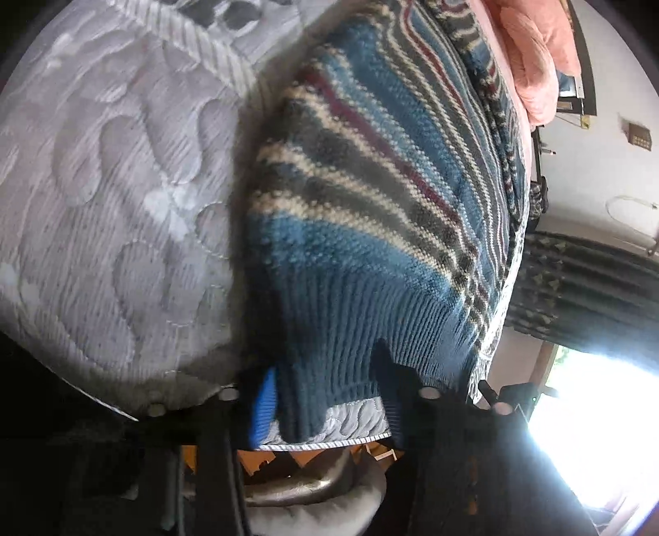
What's nearer the camera in this picture, point (534, 284) or point (169, 325)?
Point (169, 325).

Which is farther from the spot the photo was taken from, point (301, 316) or point (537, 295)?
Point (537, 295).

What's the front-to-back distance from point (502, 186) to point (540, 283), relative to the camera?
Approx. 1.545m.

Camera distance of point (289, 489)?
Approx. 0.212m.

how far is point (502, 186) from point (537, 295) in real life
Approx. 2.339m.

